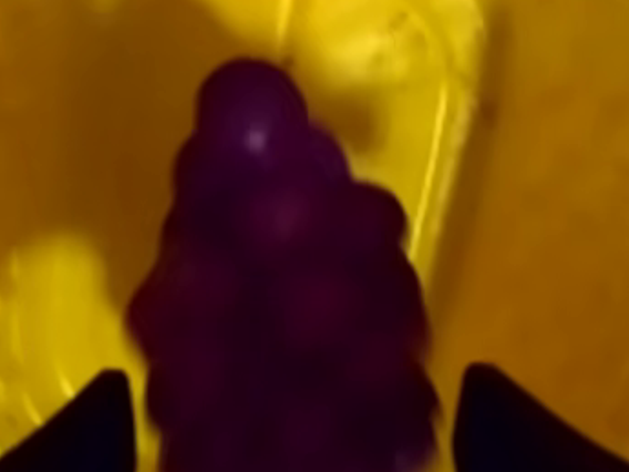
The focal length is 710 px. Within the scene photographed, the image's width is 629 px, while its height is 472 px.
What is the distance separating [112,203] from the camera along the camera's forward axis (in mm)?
207

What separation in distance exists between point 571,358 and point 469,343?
0.048 meters

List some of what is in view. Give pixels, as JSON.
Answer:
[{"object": "grapes", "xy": [278, 316]}]

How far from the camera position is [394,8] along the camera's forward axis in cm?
19.4

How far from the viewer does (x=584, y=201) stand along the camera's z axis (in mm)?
173

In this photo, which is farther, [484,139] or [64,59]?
[484,139]

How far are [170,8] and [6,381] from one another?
12.0 centimetres

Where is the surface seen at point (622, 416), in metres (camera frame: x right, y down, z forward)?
(0.073, 0.042, 0.150)

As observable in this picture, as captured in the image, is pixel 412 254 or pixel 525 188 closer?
pixel 525 188

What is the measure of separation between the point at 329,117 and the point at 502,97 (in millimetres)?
52

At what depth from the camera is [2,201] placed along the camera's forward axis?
179 mm

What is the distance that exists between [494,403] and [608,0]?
0.101 meters

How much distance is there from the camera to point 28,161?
18.6cm

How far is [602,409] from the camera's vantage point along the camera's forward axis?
158 mm

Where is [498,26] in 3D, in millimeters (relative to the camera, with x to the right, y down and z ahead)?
(54, -61, 195)

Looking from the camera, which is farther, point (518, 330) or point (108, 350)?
point (108, 350)

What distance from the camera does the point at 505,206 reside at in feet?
0.673

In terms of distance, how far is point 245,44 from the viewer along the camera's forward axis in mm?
195
